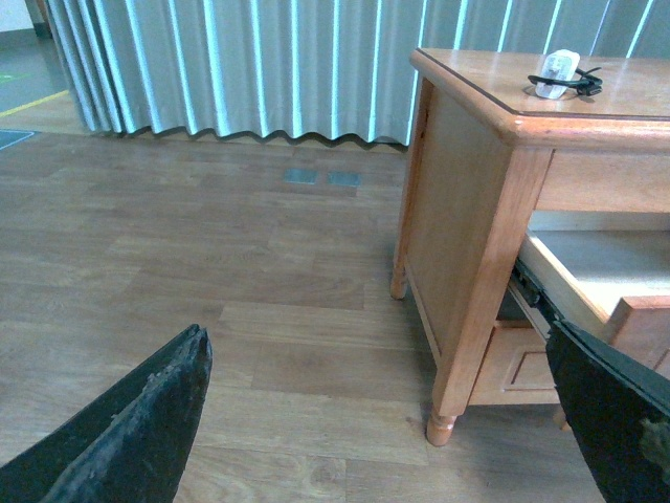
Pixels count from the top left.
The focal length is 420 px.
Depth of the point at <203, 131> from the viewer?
About 204.3 cm.
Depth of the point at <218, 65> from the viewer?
About 179.1 cm.
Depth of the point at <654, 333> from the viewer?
About 32.8 cm.
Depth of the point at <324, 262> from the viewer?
About 112.3 cm.
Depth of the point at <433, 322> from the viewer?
About 70.1 cm.
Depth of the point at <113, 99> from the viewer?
About 186.9 cm.
